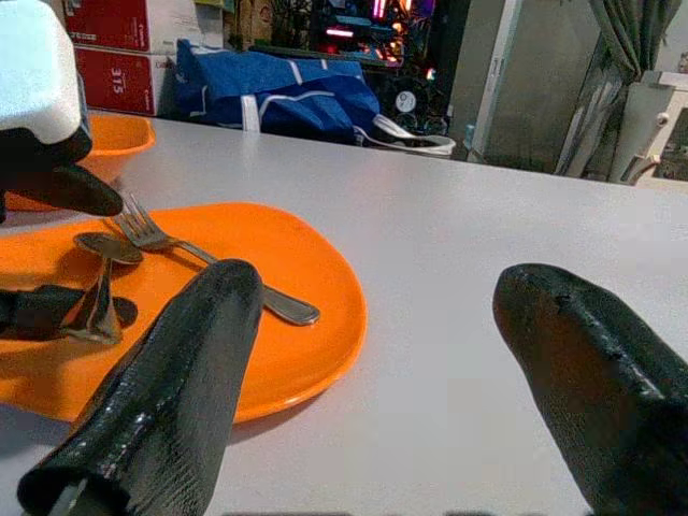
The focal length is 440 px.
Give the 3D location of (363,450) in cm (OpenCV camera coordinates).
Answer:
(0.8, 7.7, 17.2)

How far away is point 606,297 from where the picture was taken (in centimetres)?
7.4

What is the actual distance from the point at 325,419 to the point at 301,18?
123.2cm

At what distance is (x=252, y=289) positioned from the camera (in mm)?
99

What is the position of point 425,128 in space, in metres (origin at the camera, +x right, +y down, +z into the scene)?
(0.172, -0.266, 0.911)

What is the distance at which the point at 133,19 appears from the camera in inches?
28.67

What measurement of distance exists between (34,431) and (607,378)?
0.612ft

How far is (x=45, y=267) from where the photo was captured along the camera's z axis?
0.26 meters

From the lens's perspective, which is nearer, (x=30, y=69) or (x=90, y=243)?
(x=30, y=69)

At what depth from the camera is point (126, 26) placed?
73.3 cm

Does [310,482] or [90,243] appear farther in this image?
[90,243]

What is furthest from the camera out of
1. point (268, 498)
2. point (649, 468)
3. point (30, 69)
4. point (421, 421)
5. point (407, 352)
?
point (407, 352)

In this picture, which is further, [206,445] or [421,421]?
[421,421]

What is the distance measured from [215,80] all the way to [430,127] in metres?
0.44

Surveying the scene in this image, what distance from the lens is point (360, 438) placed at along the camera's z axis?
0.18m

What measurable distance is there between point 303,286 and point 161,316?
20.1 cm

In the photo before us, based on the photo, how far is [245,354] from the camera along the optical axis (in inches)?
3.79

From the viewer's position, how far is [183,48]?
758 mm

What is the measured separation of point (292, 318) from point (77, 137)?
5.47 inches

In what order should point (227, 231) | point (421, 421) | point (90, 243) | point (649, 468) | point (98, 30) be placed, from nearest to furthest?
1. point (649, 468)
2. point (421, 421)
3. point (90, 243)
4. point (227, 231)
5. point (98, 30)

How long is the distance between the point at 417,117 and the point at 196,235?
0.77 m

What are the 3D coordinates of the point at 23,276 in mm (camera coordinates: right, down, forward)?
(-178, 12, 243)

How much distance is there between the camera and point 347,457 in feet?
0.55
